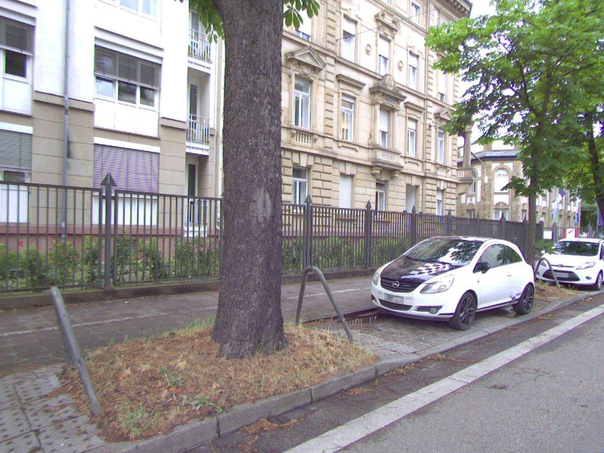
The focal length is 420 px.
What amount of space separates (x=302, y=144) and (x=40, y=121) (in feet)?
33.5

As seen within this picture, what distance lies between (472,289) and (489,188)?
3365cm

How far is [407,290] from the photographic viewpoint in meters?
6.66

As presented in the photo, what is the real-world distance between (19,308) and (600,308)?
11069mm

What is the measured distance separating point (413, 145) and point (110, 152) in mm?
18256

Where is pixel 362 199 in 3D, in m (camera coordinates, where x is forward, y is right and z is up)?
(21.83, 3.17, 1.36)

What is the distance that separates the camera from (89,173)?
12.7m

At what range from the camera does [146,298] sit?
7654 millimetres

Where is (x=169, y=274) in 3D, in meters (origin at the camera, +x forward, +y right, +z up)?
(8.69, -2.78, -0.97)

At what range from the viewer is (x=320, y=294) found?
28.7 feet

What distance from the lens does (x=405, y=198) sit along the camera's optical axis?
24535 millimetres

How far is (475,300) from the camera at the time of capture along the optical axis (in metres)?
6.85

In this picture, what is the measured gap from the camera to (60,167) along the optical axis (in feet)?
39.7

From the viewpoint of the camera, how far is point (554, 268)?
12743mm

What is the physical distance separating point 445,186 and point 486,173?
12.4 meters

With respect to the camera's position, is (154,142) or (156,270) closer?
(156,270)

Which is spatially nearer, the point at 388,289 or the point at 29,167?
the point at 388,289

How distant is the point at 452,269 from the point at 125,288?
5.76 metres

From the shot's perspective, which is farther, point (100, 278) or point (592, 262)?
point (592, 262)

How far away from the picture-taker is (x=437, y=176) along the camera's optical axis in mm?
26720

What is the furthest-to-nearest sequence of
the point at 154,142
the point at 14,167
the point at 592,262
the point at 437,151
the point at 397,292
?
the point at 437,151, the point at 154,142, the point at 592,262, the point at 14,167, the point at 397,292

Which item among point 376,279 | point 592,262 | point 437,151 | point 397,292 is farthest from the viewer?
point 437,151

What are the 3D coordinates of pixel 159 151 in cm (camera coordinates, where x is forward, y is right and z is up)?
(1421, -490, 248)
